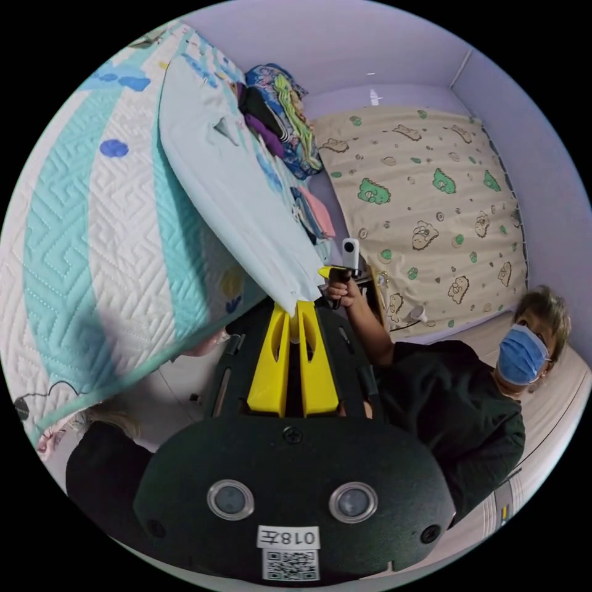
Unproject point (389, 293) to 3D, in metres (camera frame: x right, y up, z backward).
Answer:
(0.836, 0.068, -1.457)

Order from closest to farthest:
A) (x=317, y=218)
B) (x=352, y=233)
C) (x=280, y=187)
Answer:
(x=280, y=187) < (x=317, y=218) < (x=352, y=233)

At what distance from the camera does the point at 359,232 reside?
4.540 feet

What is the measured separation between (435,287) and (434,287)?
0.56 inches

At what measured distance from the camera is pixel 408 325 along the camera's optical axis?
59.90 inches

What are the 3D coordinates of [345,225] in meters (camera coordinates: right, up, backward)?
(0.421, 0.678, -1.435)

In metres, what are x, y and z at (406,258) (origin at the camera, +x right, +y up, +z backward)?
(0.976, 0.389, -1.361)

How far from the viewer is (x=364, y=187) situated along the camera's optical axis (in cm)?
122.8

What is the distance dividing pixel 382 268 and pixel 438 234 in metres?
0.64

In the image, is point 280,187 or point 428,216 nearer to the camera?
point 280,187

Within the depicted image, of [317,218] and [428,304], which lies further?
[428,304]

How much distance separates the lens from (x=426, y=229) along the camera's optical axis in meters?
1.21

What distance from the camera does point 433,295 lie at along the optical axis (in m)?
1.36

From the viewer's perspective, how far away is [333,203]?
1406 millimetres

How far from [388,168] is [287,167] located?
0.87 m

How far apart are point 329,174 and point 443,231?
1.14 metres

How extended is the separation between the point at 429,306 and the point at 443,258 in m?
0.48

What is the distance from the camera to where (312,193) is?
4.778 ft

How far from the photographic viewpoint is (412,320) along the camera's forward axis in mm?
1487

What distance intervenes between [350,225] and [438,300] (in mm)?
1111

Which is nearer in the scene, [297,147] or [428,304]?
[297,147]

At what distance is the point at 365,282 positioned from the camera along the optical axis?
1.18 metres

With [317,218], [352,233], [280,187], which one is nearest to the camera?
[280,187]
